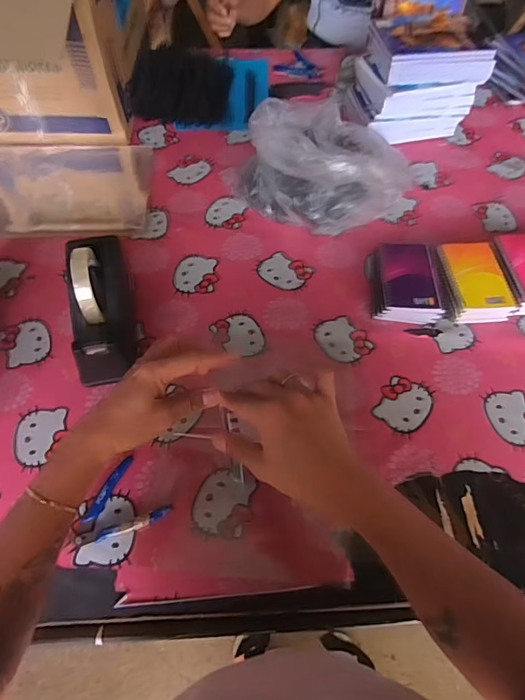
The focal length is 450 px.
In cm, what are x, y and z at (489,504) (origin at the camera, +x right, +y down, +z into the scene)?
(28.2, 19.3, 55.8)

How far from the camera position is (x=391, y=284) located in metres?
0.693

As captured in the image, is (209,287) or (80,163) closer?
(209,287)

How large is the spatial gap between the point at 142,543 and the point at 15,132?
855 mm

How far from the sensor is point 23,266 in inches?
29.86

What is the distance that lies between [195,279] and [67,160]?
17.51 inches

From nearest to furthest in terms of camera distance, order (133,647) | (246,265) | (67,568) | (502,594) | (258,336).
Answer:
(502,594) → (67,568) → (258,336) → (246,265) → (133,647)

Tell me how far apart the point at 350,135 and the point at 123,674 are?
140.4 cm

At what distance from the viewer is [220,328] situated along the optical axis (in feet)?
2.260

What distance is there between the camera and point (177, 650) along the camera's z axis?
1221mm

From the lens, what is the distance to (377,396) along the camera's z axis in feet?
2.080

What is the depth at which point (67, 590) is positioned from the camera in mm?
503

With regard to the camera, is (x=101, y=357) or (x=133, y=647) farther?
(x=133, y=647)

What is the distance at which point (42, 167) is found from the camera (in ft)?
3.106

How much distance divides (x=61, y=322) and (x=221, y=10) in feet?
2.247

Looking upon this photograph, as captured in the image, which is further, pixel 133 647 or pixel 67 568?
pixel 133 647

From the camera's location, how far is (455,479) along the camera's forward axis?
0.575 m

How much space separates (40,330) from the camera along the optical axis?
2.268ft

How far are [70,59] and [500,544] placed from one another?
0.990 meters

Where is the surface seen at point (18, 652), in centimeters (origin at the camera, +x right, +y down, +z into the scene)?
(-18.6, 23.0, 34.1)

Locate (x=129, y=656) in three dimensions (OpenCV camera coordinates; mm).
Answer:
(-357, 824, 1204)

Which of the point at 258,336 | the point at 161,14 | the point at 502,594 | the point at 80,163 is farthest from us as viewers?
the point at 161,14

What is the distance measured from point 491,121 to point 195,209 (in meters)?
0.704
